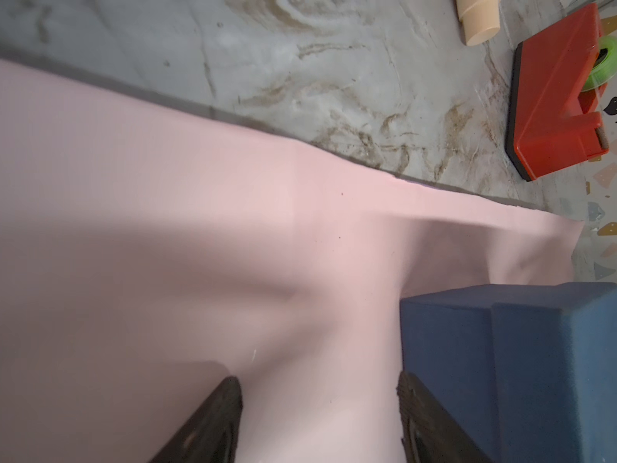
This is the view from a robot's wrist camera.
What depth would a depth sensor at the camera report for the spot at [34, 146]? About 7.6 centimetres.
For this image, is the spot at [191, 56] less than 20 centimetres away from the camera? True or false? True
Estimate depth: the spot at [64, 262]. Depth: 7.6 centimetres.
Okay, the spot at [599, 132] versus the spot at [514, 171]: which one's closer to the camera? The spot at [599, 132] is closer to the camera.
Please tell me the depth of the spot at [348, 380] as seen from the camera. It's roughly 12.7 centimetres from the lens.
